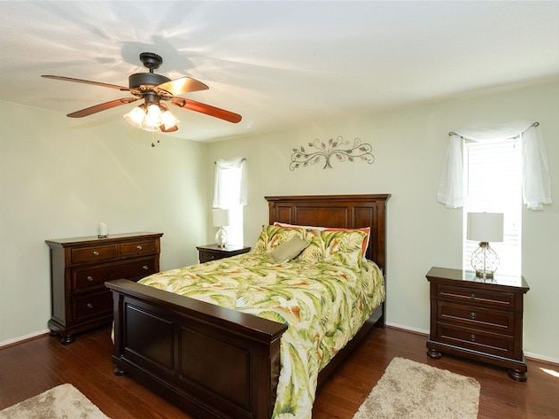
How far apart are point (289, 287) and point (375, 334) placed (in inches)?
63.3

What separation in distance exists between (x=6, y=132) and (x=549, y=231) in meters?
5.36

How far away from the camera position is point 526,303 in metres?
2.86

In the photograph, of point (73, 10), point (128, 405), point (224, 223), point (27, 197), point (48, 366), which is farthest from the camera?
point (224, 223)

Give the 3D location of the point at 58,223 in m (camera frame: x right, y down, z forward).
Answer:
(-2.56, 0.16, 3.52)

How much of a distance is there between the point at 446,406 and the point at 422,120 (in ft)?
8.85

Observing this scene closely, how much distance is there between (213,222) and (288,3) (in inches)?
135

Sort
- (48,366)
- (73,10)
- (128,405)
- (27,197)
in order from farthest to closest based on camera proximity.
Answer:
(27,197) → (48,366) → (128,405) → (73,10)

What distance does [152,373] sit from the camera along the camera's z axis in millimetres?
2293

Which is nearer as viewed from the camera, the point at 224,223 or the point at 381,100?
the point at 381,100

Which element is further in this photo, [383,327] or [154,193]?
[154,193]

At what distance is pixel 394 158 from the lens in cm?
355

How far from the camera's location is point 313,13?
1713mm

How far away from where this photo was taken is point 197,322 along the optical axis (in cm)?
198

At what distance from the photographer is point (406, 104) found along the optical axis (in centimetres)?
333

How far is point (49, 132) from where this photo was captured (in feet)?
11.2

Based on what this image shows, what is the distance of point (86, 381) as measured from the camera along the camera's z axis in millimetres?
2444

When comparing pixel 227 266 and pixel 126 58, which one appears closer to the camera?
pixel 126 58

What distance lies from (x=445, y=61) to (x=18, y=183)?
4.20 meters

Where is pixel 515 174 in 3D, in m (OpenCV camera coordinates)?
(2.24, -0.33, 2.91)

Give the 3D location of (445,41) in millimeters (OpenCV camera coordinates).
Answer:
(1097, -1116, 2025)

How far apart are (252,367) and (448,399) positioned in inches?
60.4

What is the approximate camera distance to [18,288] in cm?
323
